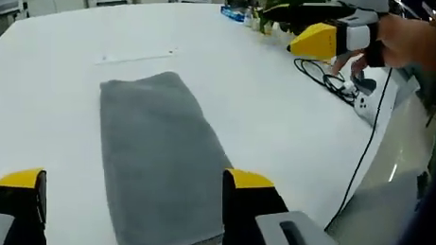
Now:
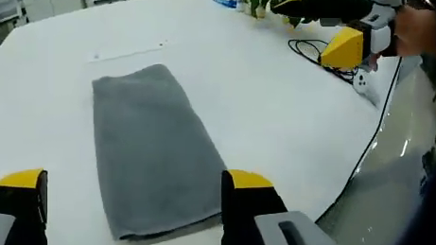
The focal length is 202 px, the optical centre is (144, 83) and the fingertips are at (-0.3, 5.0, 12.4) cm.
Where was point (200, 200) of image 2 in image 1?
[212, 216]
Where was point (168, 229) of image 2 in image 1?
out of view
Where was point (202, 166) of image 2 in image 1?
[215, 181]
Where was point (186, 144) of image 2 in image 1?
[199, 156]
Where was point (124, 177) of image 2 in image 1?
[133, 187]
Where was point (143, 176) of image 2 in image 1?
[153, 188]
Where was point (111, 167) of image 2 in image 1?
[119, 176]
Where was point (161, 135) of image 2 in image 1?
[173, 146]
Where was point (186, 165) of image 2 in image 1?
[199, 178]
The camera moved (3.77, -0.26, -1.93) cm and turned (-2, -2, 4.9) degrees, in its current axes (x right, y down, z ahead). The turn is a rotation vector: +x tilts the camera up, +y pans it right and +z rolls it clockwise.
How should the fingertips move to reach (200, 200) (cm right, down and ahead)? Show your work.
Same point in image 1: (212, 216)
Lens distortion: too large to triangulate
Depth by eye ≈ 23.3 cm
Right of the camera ≈ 7.7 cm
Down from the camera ≈ 15.9 cm
From the fingertips = (right, down, depth) − fingertips = (7.7, 15.9, 23.3) − (-0.3, 5.0, 12.4) = (8.0, 10.9, 10.9) cm
Would closing now pinch that exact spot? no
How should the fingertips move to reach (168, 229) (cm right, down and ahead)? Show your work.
Same point in image 1: out of view, so can't triangulate
Depth by eye ≈ 20.4 cm
Right of the camera ≈ 3.1 cm
Down from the camera ≈ 18.5 cm
From the fingertips = (right, down, depth) − fingertips = (3.1, 18.5, 20.4) − (-0.3, 5.0, 12.4) = (3.4, 13.5, 8.0) cm
Would closing now pinch that exact spot? no
